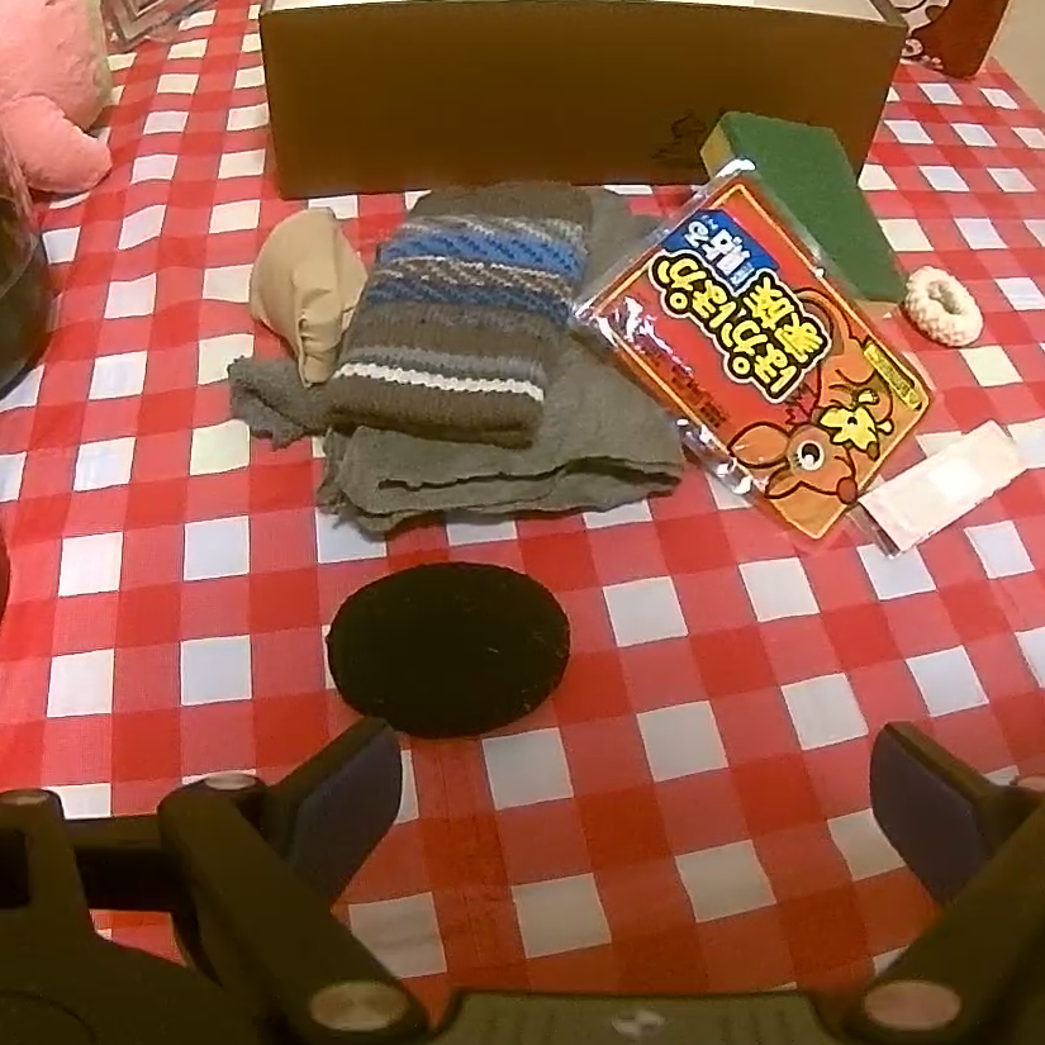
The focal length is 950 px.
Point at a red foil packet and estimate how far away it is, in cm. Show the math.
Pixel: (768, 348)
Edge pixels: (657, 233), (875, 489)
Apparent size = sqrt((875 - 657)^2 + (489 - 233)^2) = 336 px
Real size ≈ 14.7 cm
Depth = focal length * real size / apparent size = 950 * 14.7 / 336 = 41.6 cm
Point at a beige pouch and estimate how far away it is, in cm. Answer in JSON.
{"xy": [305, 285], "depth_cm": 38.7}
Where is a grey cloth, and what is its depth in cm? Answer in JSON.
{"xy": [540, 462], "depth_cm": 36.5}
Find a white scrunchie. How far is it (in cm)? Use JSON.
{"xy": [941, 307], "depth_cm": 46.9}
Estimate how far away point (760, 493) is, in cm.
39.4
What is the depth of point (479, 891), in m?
0.29
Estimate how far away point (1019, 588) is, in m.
0.39
